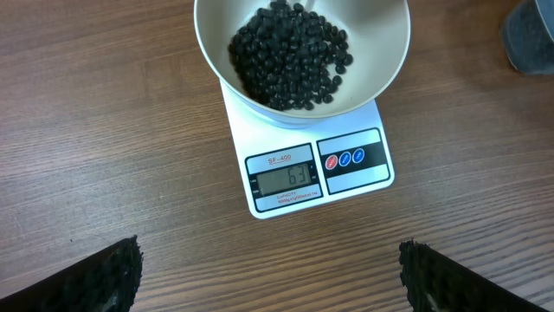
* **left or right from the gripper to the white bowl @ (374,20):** Right
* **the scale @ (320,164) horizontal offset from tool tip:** Right 4.2 cm
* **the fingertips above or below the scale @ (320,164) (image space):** Below
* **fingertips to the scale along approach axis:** 17.8 cm
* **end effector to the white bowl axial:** 21.5 cm
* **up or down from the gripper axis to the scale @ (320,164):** Down
